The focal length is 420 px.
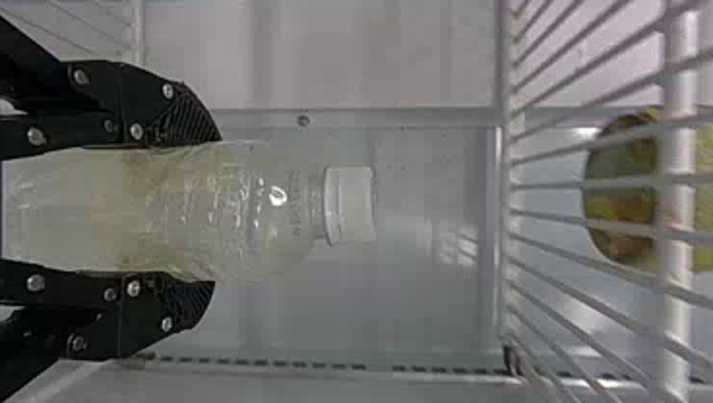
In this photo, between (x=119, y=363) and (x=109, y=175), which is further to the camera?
(x=119, y=363)

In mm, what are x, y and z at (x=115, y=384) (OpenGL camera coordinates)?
(-158, -120, -271)

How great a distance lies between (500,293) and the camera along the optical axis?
29.8 cm

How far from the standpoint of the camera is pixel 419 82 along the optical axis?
0.310 meters

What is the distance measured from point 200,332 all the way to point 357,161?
193mm

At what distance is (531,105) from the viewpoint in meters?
0.258

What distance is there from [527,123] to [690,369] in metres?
0.210

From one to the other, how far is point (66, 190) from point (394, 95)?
223 mm

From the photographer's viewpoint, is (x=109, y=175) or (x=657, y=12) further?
(x=657, y=12)

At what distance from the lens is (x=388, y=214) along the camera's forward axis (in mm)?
336

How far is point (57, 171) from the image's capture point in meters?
0.145

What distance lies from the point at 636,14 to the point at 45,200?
14.31 inches

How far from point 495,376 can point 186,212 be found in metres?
0.233

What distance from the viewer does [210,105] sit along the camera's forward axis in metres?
0.321

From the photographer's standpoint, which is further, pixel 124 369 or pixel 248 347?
pixel 248 347

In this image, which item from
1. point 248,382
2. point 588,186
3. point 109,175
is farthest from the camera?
point 248,382

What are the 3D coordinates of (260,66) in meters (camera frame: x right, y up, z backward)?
(-0.072, 0.101, -0.317)

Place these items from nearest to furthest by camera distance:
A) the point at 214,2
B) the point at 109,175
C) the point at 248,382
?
the point at 109,175 < the point at 248,382 < the point at 214,2

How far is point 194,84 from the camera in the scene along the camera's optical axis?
0.321 m

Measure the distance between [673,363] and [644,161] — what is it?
0.072m

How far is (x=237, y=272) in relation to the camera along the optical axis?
0.504 feet

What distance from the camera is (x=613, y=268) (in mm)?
164

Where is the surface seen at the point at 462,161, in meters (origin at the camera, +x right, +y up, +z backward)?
(0.083, 0.031, -0.331)
